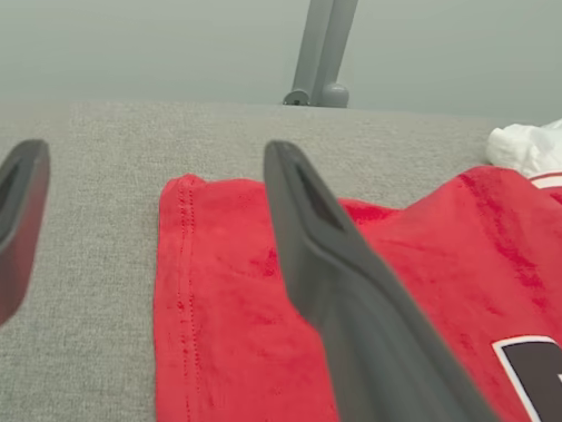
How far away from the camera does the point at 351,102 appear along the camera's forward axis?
83.7cm

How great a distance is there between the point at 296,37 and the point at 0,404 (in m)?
0.631

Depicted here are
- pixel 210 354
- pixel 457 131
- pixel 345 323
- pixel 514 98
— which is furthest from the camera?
pixel 514 98

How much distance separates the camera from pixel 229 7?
2.248 feet

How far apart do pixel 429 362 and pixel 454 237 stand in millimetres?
233

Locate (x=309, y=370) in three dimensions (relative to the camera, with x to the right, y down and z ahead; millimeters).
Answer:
(10, 63, 238)

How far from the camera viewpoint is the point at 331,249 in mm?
85

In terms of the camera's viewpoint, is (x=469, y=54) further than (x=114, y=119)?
Yes

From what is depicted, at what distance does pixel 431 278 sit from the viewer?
0.278 metres

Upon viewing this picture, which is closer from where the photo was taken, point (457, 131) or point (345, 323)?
point (345, 323)

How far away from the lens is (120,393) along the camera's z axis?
0.219 m

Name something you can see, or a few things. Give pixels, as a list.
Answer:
- jersey [452, 335]

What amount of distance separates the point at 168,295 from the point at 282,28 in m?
0.548

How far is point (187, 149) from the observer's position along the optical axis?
1.196 feet

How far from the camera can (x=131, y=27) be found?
2.191 feet

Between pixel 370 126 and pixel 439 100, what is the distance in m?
0.458

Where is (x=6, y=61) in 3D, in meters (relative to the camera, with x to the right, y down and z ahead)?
(-0.359, -0.195, 0.652)

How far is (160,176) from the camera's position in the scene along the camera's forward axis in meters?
0.330
